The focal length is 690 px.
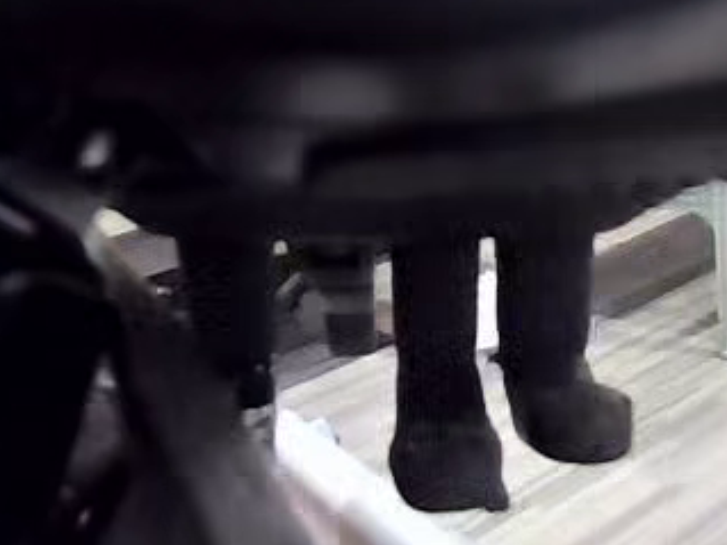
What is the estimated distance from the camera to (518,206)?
0.229 feet

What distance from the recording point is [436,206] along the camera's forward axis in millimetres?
70

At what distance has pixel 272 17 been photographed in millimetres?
51

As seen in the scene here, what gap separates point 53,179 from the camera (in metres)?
0.061

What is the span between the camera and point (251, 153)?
0.207 feet

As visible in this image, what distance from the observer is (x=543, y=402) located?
110 millimetres

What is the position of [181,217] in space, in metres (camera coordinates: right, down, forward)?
(-0.019, -0.006, 0.073)

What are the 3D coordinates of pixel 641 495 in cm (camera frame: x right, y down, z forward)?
(38.4, 30.9, 93.6)

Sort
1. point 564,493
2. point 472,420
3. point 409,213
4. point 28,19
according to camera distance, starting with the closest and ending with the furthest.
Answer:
1. point 28,19
2. point 409,213
3. point 472,420
4. point 564,493

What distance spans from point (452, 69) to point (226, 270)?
4.8cm

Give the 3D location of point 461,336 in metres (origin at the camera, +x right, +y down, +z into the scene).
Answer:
(0.015, 0.010, 0.105)

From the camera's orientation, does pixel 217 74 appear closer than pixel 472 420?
Yes

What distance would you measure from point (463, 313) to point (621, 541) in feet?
2.921

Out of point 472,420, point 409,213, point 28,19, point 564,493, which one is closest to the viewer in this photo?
point 28,19

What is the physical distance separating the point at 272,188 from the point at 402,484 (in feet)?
0.174

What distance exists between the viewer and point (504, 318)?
110 mm

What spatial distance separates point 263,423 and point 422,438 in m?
0.030

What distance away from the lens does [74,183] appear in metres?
0.062

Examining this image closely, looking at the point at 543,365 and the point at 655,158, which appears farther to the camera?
the point at 543,365

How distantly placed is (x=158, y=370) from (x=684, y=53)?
0.064 m

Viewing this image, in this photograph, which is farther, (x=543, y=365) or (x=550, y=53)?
(x=543, y=365)

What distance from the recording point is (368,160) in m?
0.063
